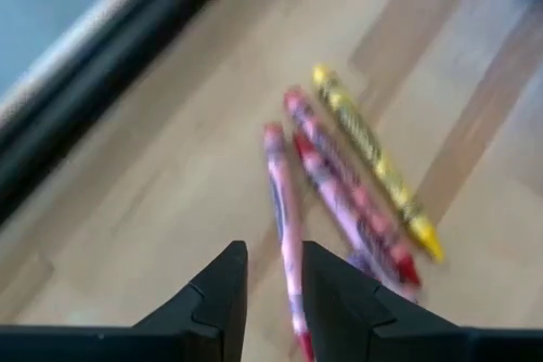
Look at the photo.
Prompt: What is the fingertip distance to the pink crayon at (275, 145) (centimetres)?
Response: 5.3 cm from the fingertips.

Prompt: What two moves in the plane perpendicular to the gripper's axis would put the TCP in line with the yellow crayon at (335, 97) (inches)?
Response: Move 1.1 in to the right and 1.8 in up.

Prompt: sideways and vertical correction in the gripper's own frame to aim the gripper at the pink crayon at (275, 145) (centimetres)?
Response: Aligning the claw with the pink crayon at (275, 145) in the tool frame takes 0.2 cm to the right and 2.6 cm up.

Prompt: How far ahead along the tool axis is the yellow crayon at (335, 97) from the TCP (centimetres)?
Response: That'd be 5.8 cm.

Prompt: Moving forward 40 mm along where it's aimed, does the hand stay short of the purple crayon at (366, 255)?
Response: no

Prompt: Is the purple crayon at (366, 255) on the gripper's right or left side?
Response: Easy: right.

